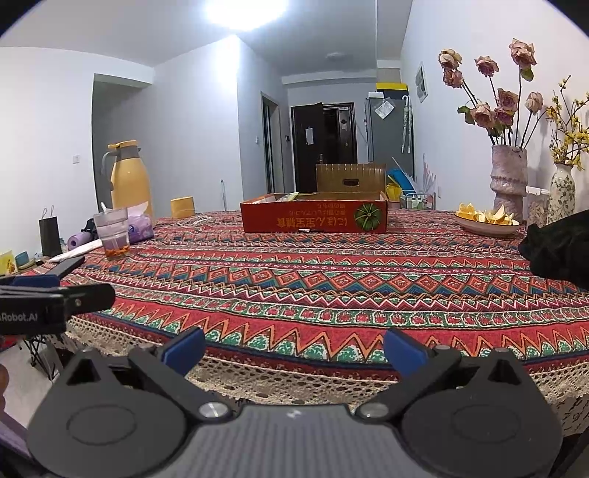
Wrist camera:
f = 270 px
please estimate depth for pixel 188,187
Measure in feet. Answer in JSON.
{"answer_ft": 10.4}
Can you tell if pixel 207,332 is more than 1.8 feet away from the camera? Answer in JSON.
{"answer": false}
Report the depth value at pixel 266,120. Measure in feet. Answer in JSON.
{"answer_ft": 12.3}
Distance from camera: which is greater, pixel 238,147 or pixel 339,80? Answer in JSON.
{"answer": "pixel 339,80"}
